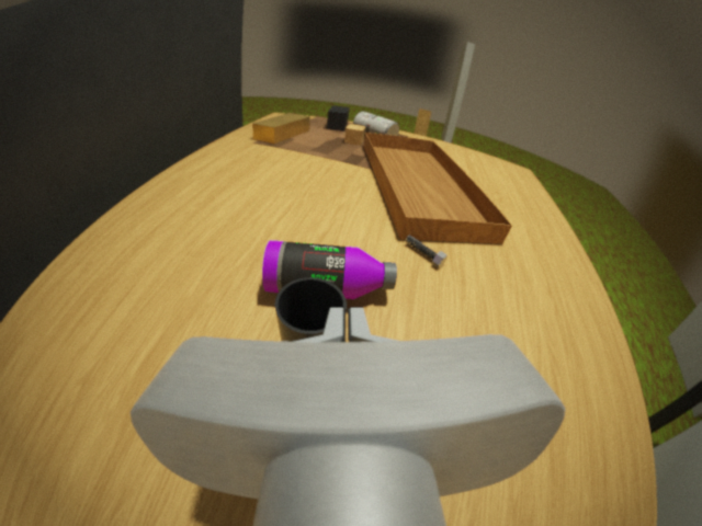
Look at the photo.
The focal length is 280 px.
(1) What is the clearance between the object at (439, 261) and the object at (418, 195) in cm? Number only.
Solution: 0.5
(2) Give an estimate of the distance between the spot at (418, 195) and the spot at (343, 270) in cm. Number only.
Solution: 29.9
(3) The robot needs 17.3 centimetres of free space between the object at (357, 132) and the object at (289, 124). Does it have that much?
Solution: no
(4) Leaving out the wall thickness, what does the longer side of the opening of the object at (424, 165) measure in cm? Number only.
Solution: 38.6
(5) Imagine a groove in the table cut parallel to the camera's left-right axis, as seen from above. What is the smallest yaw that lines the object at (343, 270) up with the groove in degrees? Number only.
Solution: 0
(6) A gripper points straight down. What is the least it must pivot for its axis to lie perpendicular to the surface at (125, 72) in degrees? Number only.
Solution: 90
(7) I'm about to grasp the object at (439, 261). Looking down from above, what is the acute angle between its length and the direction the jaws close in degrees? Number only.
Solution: 46
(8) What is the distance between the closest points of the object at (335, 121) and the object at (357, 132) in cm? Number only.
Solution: 6.8
